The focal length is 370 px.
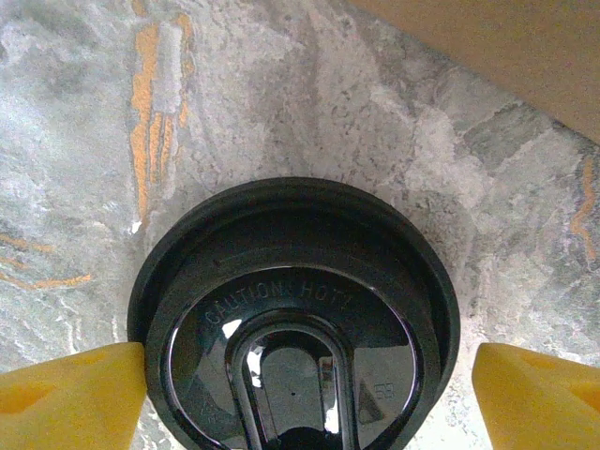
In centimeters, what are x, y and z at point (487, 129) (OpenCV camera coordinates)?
(4.5, -2.3, 8.9)

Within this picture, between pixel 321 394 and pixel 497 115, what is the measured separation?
3.08 inches

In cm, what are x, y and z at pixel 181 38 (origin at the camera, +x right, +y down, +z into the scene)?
(-2.8, -4.2, 8.3)

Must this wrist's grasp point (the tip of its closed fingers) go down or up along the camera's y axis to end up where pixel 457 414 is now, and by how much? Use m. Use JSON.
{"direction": "down", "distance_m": 0.025}

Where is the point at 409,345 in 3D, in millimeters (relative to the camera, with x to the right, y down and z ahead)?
(25, 28, 86)

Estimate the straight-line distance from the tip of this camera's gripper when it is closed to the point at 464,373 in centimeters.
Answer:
5.2

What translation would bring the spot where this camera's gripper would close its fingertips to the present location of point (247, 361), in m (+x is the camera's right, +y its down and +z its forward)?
(-0.014, -0.004, -0.010)

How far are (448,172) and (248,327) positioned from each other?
6.1 centimetres

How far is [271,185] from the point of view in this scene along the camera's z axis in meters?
0.088

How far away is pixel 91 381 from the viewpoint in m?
0.072

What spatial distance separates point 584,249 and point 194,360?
0.105 m

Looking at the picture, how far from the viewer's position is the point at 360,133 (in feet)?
0.293

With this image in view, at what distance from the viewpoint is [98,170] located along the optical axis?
92 millimetres

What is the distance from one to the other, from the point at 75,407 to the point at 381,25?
3.89 inches

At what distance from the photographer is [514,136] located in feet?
0.293

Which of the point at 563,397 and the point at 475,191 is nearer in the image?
the point at 563,397

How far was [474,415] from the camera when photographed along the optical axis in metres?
0.116

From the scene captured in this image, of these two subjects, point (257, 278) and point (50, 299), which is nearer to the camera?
point (257, 278)

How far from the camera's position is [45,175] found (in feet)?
0.304

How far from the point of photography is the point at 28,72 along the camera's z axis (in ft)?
0.279

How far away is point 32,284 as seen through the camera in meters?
0.102

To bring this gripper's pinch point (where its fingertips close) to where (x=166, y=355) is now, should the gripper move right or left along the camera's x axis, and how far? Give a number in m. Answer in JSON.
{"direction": "left", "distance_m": 0.034}

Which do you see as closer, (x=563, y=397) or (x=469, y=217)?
(x=563, y=397)

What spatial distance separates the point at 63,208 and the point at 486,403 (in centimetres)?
11.7

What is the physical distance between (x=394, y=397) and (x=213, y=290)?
0.052 m
